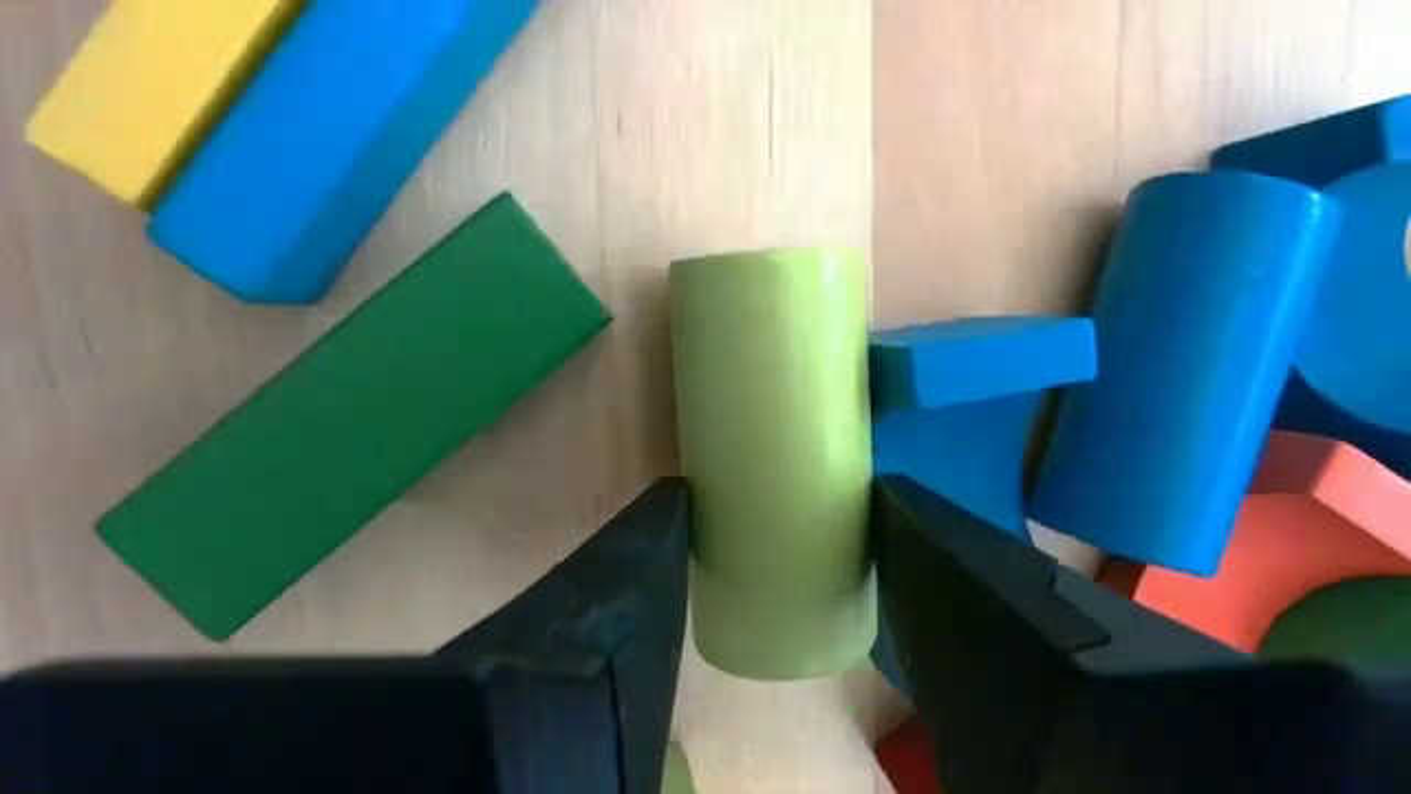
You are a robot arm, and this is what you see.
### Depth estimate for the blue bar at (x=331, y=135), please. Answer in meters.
About 0.084 m from the camera.

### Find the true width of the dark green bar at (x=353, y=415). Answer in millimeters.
Something like 22 mm.

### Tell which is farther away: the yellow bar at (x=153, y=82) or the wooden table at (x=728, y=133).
The wooden table is farther.

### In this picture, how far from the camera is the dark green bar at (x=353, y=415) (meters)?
Close to 0.095 m.

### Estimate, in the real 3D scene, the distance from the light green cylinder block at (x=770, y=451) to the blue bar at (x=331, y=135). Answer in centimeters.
It comes to 6.6 cm.

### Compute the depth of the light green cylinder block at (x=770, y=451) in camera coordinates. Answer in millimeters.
About 94 mm from the camera.

